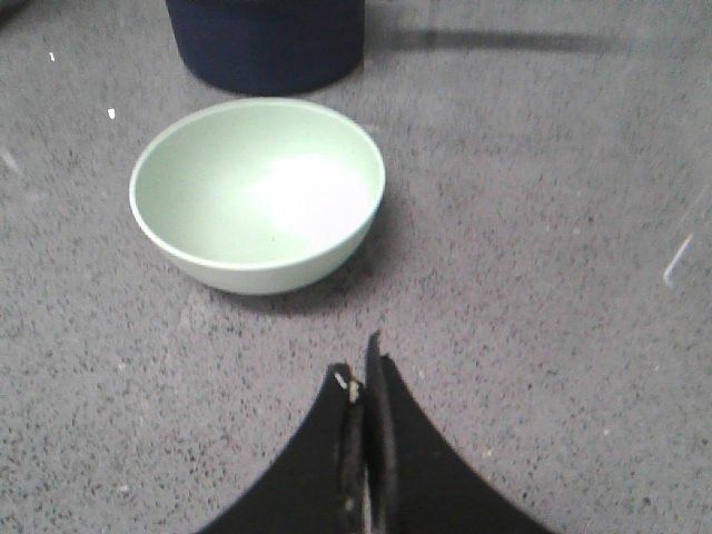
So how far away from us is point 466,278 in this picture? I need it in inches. 12.5 inches
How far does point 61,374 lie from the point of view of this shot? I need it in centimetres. 27.7 centimetres
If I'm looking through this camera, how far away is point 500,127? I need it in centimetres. 40.9 centimetres
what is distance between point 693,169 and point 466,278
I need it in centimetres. 19.3 centimetres
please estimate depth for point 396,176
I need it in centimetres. 37.5 centimetres
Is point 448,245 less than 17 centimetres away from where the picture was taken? No
